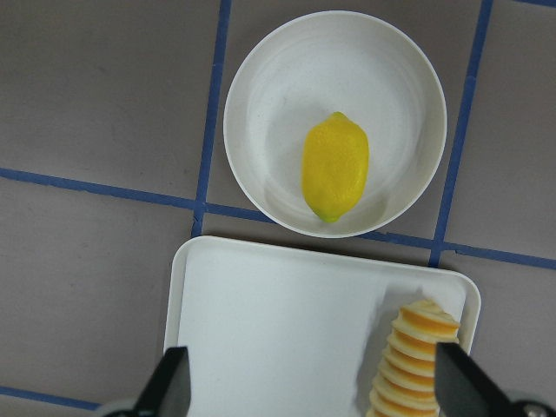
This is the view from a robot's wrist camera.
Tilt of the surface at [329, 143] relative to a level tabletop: 21 deg
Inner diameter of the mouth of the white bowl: 7.5 inches
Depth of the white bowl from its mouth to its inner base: 0.9 inches
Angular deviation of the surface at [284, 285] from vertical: 89 deg
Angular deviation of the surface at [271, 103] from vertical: 85 deg
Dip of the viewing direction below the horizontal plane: 80 deg
